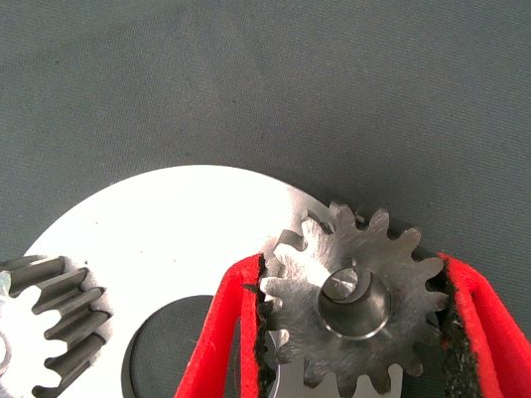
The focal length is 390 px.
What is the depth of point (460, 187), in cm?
15.2
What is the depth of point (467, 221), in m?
0.152
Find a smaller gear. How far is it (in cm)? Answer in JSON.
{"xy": [42, 323], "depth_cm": 10.1}
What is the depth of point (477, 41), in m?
0.155
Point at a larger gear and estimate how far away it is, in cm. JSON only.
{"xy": [353, 305], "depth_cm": 8.6}
